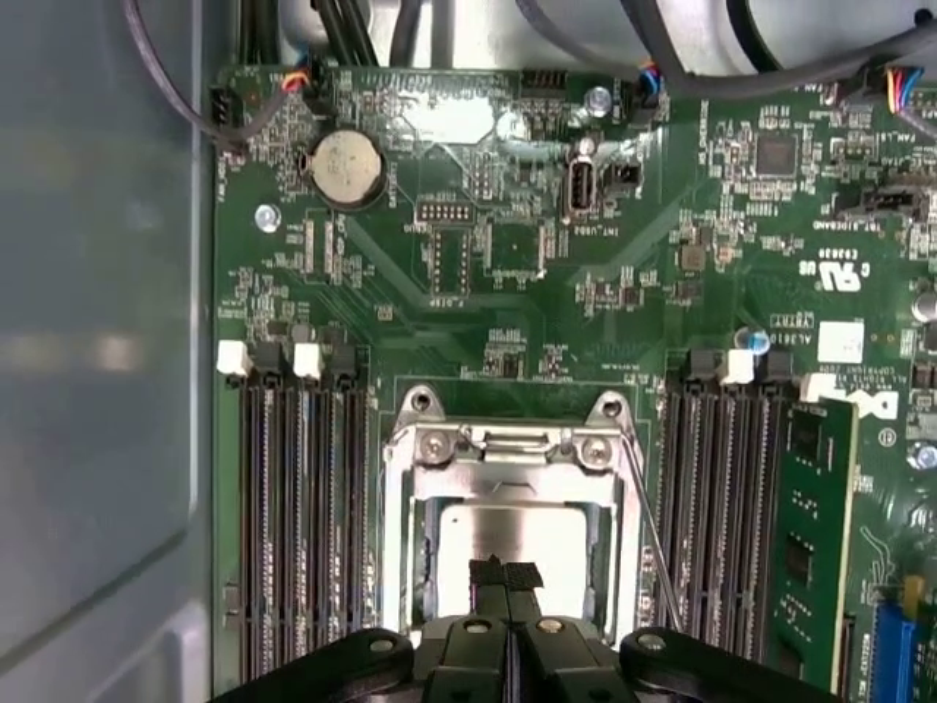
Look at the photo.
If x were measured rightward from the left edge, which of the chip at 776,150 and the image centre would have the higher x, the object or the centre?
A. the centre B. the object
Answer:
B.
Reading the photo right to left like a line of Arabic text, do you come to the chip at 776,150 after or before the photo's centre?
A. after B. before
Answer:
B.
